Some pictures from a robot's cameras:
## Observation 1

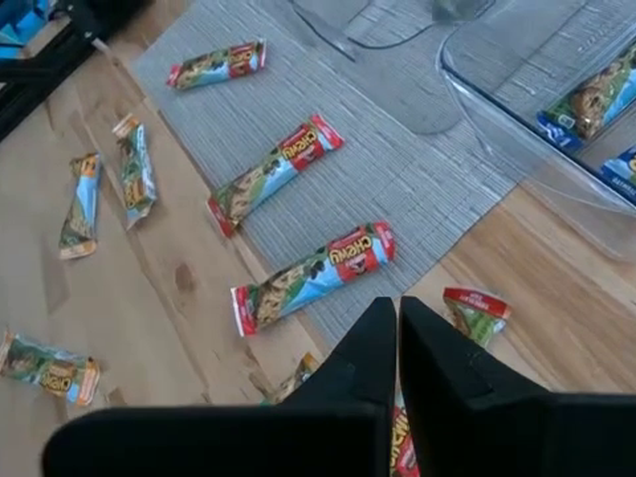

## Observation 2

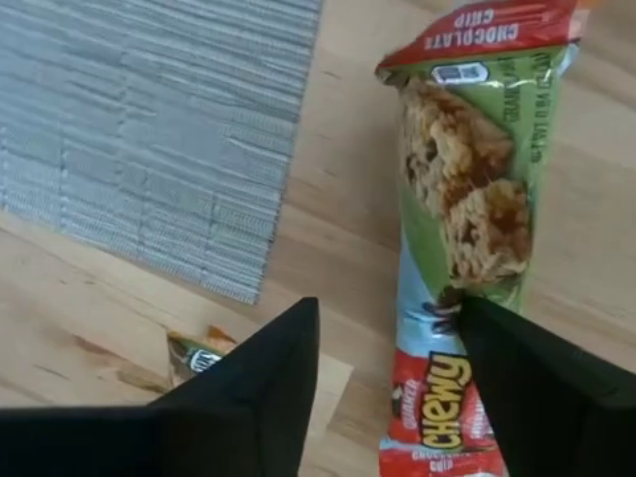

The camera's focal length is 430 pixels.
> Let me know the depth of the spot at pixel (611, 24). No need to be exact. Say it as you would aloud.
Three inches.
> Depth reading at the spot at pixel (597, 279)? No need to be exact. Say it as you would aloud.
Four inches.
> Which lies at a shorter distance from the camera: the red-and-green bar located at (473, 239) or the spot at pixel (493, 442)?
The red-and-green bar located at (473, 239).
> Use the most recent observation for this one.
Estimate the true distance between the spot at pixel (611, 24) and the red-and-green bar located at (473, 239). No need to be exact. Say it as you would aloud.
Two inches.
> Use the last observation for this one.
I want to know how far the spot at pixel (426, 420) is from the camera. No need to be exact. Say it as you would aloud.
Five inches.
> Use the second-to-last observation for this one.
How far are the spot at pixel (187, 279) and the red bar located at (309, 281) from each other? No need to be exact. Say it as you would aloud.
Five inches.
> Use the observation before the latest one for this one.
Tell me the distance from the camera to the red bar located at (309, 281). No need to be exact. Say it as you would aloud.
Twelve inches.
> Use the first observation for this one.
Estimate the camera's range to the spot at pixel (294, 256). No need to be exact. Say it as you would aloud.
Fourteen inches.
